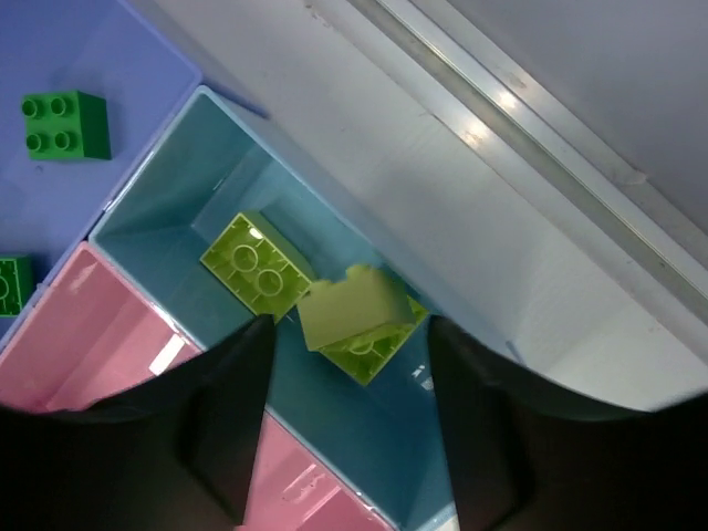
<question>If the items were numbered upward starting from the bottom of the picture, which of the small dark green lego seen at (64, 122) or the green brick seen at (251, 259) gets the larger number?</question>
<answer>the small dark green lego</answer>
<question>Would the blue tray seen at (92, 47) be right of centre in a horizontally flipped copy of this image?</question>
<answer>yes</answer>
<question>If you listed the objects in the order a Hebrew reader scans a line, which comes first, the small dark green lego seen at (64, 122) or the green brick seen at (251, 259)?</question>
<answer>the green brick</answer>
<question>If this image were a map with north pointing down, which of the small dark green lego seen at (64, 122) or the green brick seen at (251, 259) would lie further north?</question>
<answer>the green brick</answer>
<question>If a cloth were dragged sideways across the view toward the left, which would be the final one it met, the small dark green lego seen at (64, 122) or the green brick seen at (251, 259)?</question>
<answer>the small dark green lego</answer>
